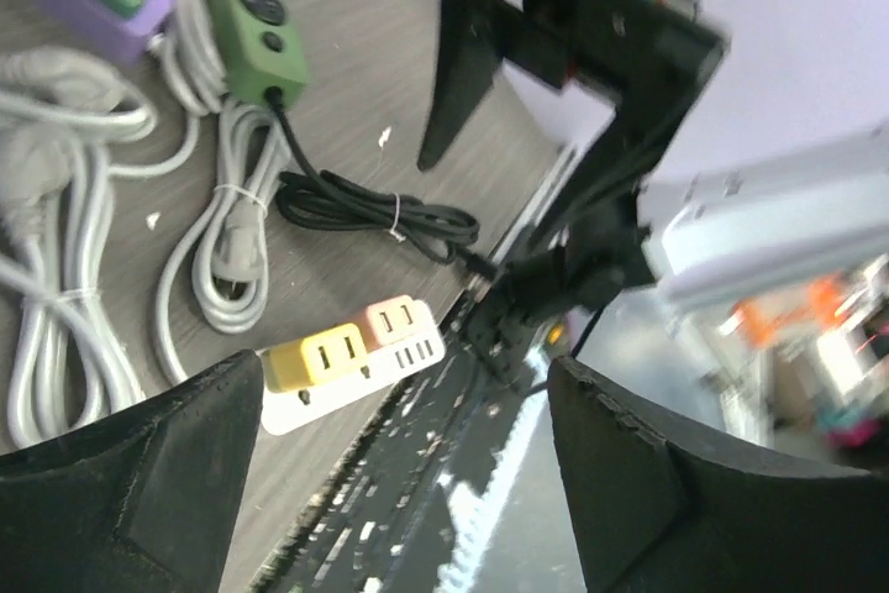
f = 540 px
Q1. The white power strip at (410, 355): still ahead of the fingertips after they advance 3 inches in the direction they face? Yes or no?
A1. Yes.

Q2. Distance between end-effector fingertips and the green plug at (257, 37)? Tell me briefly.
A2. Close to 11.2 inches.

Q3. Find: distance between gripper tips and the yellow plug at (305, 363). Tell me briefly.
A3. Close to 5.2 inches.

